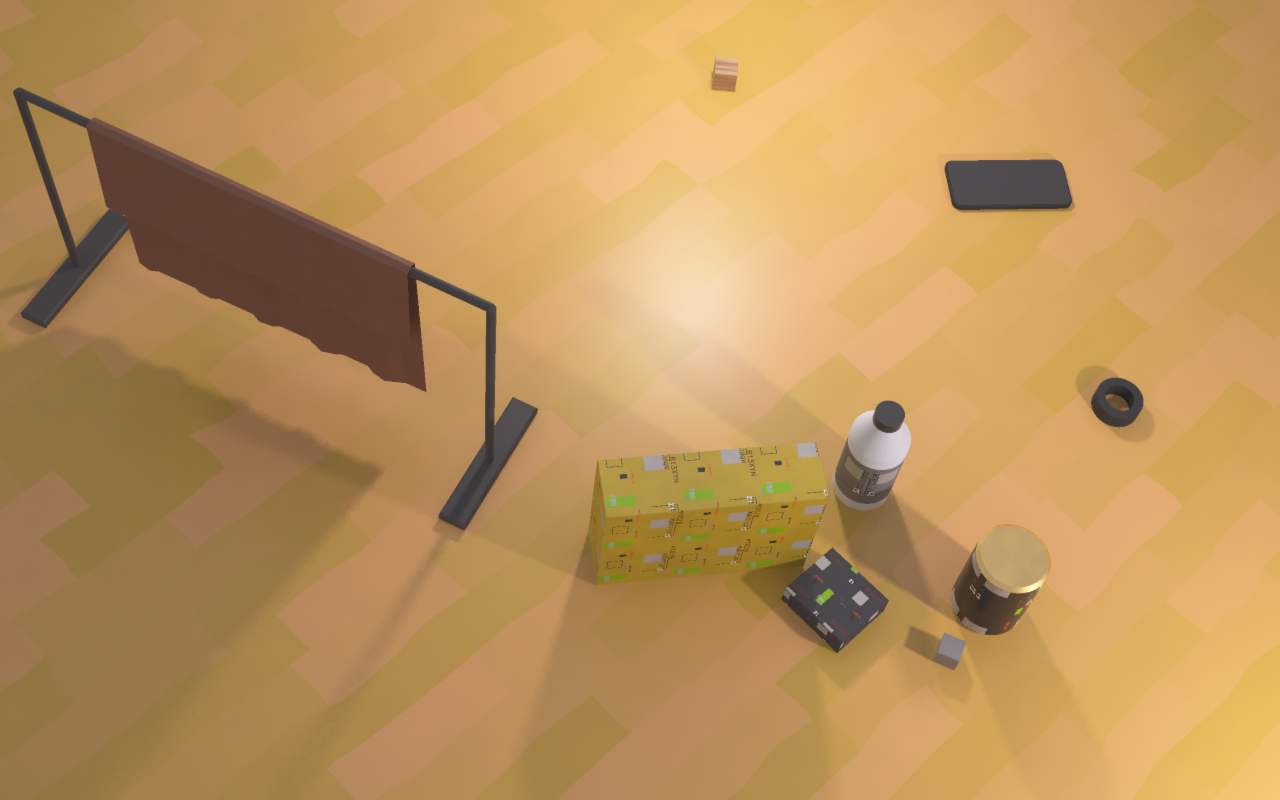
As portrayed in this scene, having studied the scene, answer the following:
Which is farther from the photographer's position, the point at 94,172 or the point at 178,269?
the point at 94,172

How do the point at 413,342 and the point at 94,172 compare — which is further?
the point at 94,172

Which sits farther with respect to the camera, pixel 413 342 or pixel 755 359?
pixel 755 359

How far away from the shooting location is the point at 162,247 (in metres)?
1.756

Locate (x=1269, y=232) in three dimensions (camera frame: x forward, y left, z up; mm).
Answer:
(2033, -748, 199)

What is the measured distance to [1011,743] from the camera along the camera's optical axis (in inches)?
65.82

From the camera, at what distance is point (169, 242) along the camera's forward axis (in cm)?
174.0

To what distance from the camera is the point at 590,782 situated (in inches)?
63.65

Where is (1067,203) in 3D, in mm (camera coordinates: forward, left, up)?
(2020, -505, 232)

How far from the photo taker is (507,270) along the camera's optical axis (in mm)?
1914

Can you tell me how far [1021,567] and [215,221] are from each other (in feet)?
2.755

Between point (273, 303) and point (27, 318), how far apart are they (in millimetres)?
290

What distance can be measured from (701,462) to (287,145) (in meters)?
0.680

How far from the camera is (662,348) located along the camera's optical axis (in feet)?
6.159

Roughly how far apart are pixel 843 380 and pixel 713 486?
12.31 inches

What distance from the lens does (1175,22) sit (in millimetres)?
2201

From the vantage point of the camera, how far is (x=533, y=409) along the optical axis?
5.937ft
